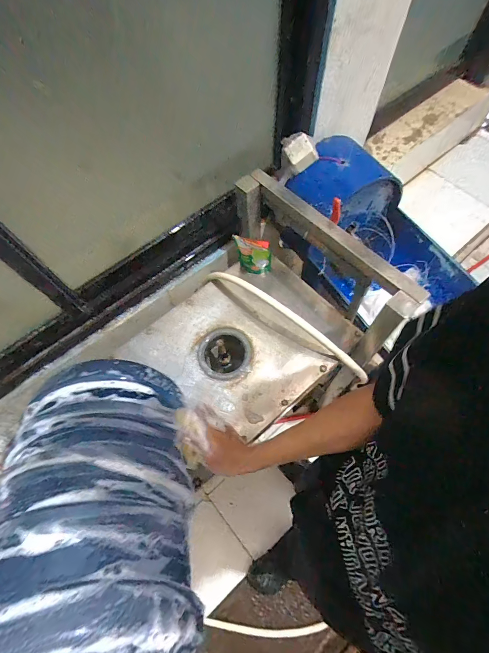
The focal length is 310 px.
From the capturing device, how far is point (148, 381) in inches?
19.38

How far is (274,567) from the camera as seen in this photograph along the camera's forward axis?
1155 millimetres

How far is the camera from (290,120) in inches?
39.95

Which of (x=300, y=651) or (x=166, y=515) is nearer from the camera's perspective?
(x=166, y=515)

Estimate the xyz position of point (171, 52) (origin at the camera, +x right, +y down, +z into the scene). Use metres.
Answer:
(-0.177, -0.663, 0.756)

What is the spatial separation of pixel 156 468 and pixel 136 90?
0.974m

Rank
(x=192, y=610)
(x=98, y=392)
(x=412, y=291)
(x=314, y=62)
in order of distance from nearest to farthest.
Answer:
(x=192, y=610), (x=98, y=392), (x=412, y=291), (x=314, y=62)

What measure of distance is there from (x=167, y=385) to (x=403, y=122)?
145.2 cm

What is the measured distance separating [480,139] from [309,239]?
5.555 ft

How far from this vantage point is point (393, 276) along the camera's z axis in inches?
21.48

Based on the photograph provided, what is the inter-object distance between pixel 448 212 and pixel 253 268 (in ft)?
3.970

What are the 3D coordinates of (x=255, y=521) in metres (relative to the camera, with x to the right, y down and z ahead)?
(0.044, 0.759, 1.213)

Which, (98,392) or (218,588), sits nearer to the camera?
(98,392)

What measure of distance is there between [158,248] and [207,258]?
144 mm

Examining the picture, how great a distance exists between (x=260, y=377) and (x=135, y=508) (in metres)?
0.406

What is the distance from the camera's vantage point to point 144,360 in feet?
2.409

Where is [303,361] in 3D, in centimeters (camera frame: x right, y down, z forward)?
(13.5, 8.1, 71.7)

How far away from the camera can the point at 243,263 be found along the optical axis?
80.5cm

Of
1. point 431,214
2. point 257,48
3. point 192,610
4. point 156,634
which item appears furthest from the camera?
point 431,214

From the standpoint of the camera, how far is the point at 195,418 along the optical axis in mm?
507

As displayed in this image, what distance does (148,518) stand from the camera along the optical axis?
13.27 inches

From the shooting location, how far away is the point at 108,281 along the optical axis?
29.70 inches

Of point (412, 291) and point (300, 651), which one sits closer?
point (412, 291)
